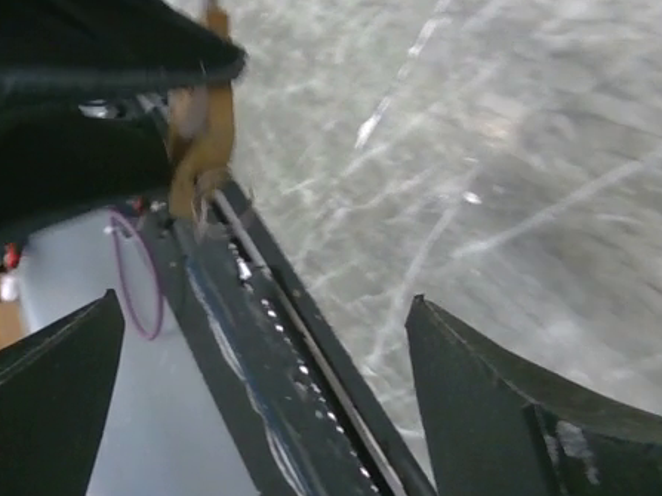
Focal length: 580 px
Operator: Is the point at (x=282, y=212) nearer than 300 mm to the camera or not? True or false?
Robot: false
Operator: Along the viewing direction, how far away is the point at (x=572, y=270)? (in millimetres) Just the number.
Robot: 270
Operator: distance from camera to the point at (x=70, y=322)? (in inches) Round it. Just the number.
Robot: 5
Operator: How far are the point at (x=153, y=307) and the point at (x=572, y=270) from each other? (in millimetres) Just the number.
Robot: 430
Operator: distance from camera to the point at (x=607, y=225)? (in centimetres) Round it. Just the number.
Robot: 26
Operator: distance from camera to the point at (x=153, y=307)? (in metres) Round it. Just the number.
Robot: 0.58
